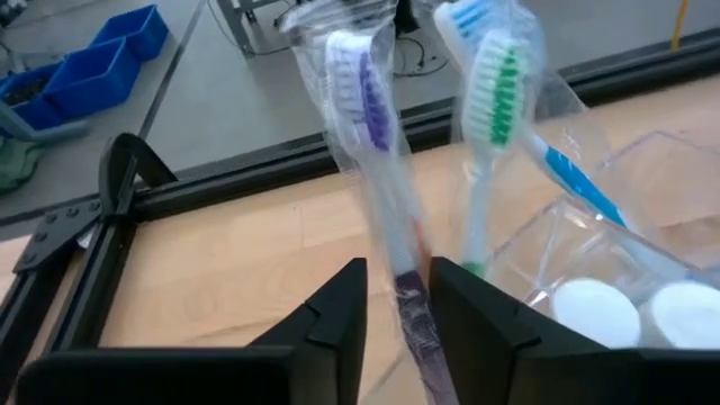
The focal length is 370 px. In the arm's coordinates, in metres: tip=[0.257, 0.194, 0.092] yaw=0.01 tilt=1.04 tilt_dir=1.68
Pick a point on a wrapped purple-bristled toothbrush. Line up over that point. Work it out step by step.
Wrapped purple-bristled toothbrush: pixel (371, 124)
Going straight down, the gripper lands at: (396, 269)
Error right in the image ~ -0.001 m
Error up in the image ~ 0.017 m
Image right, in the arm's axes = (cos(yaw), sin(yaw)) = (cos(0.01), sin(0.01)) = (1.000, 0.010)
Image up, in the arm's axes = (-sin(yaw), cos(yaw)) = (-0.010, 1.000)
Move = error right * image right + error up * image up = -0.001 * (1.000, 0.010) + 0.017 * (-0.010, 1.000) = (-0.001, 0.017) m
New position = tip + move = (0.257, 0.194) + (-0.001, 0.017) = (0.256, 0.211) m
Distance to move = sqrt((-0.001)**2 + 0.017**2) = 0.017 m
Lined up already (within 0.02 m)? 0.017 < 0.02, so yes
